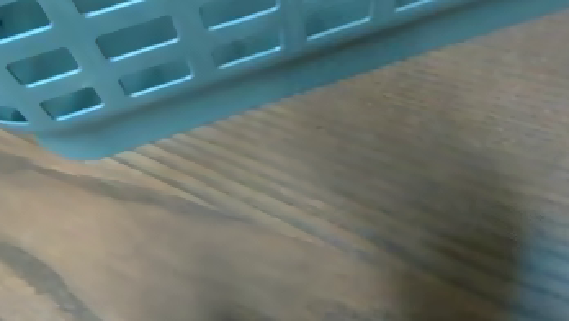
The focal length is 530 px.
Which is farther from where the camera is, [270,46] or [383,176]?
[383,176]

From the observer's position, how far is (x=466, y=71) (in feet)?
0.815

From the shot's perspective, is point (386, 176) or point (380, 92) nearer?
point (386, 176)

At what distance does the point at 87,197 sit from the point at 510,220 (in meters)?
0.175

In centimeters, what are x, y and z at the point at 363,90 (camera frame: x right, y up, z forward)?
(3.5, 3.1, 24.7)

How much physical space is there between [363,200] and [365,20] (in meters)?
0.070

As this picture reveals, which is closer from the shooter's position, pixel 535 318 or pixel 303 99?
pixel 535 318

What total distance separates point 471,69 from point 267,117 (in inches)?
3.70

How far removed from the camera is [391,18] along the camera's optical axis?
21.1cm

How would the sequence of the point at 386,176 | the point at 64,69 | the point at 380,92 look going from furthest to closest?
1. the point at 380,92
2. the point at 386,176
3. the point at 64,69

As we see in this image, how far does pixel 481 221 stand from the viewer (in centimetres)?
21.0

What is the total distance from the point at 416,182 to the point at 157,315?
0.380 feet

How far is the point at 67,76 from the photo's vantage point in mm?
176

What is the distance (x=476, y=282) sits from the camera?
0.648 ft

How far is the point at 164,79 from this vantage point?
198 millimetres

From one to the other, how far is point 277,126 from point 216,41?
0.065 metres

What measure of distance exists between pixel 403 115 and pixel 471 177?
4.0cm

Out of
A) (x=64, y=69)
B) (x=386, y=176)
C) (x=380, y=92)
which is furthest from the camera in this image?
(x=380, y=92)

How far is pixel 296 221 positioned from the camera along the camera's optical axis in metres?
0.216

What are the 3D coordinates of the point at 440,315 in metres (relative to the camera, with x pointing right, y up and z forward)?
(0.055, -0.055, 0.192)

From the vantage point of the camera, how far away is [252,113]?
0.246 metres

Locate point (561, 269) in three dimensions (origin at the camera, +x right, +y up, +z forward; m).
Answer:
(0.098, -0.039, 0.198)

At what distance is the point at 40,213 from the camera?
0.750ft
